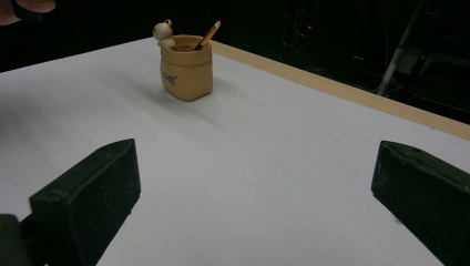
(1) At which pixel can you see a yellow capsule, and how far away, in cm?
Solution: Not found
